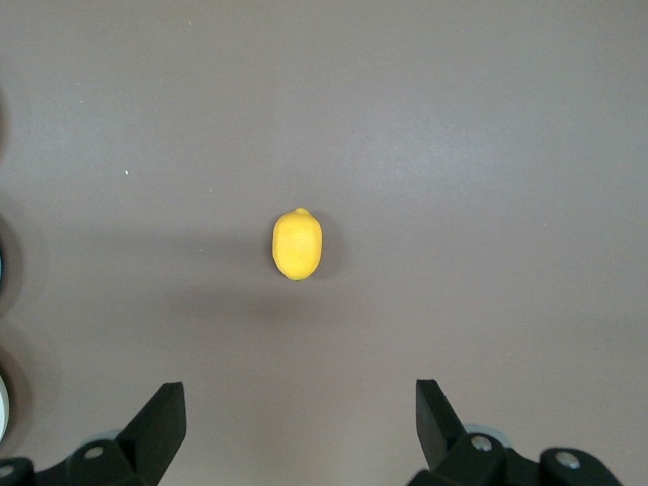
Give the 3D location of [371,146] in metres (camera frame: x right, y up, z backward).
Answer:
(0.058, 0.128, -0.509)

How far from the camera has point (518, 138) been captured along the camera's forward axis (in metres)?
0.496

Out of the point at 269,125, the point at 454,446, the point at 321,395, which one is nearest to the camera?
the point at 454,446

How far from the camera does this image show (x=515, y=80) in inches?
19.18

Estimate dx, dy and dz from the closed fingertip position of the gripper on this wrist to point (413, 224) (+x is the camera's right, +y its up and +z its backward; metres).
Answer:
(0.126, 0.087, -0.356)

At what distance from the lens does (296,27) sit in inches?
19.41

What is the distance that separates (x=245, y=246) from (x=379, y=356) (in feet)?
0.789

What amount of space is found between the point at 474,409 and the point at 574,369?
0.483ft

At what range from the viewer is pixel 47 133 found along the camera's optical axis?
1.733 feet

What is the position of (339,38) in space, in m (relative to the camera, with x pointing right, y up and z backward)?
(0.017, 0.260, -0.492)

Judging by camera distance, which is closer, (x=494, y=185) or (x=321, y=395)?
(x=494, y=185)

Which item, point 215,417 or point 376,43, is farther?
point 215,417

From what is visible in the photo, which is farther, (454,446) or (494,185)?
(494,185)

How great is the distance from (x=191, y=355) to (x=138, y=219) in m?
0.207

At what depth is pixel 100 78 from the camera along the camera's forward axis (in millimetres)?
515

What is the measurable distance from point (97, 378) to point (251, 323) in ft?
0.822

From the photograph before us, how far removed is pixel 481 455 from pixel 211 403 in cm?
54.4

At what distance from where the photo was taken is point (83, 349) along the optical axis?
57.0 cm

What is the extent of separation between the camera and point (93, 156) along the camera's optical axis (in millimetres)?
529

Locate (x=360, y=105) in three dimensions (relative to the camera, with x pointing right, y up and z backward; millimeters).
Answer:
(44, 178, -502)

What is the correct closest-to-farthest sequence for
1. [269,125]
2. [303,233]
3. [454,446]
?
[454,446] < [303,233] < [269,125]

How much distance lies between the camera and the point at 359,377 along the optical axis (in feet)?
1.813

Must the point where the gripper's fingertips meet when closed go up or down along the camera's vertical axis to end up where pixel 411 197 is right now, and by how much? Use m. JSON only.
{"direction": "up", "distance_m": 0.121}

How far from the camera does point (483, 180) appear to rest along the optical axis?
506 millimetres

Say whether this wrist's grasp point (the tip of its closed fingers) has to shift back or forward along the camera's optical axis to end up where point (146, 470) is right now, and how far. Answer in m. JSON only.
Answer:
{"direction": "back", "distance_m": 0.046}

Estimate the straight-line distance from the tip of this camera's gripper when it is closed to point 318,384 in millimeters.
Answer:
418

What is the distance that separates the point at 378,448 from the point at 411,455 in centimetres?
5.0
